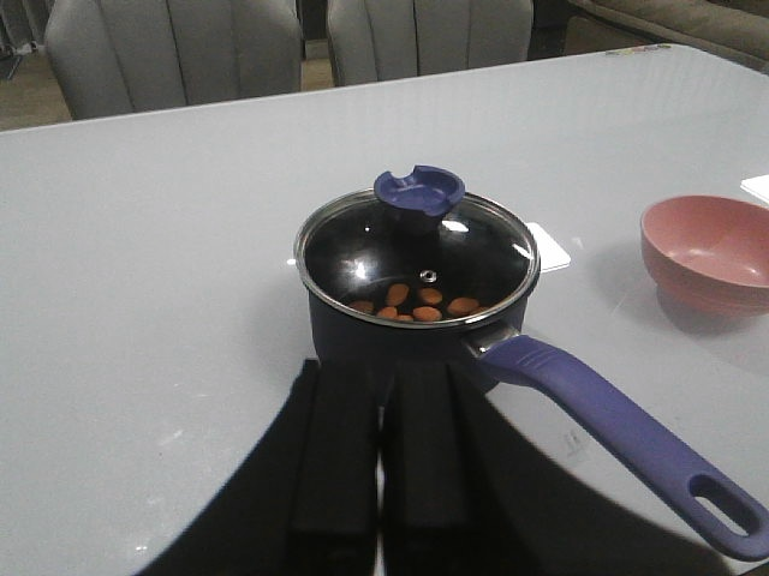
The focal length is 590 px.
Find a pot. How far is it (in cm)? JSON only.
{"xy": [410, 222], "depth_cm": 38.6}
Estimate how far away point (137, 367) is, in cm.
44.0
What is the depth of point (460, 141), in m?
0.754
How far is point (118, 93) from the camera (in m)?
1.149
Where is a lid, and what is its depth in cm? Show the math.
Location: (410, 252)
Edges: (302, 275), (526, 226)
Apparent size = √((526 − 302)² + (275 − 226)²) = 229 px
Real size ≈ 16.5 cm
Distance from the camera = focal length × real size ÷ apparent size = 590 × 16.5 ÷ 229 = 42.5 cm
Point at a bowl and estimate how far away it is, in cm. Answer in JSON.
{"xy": [703, 243], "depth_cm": 52.0}
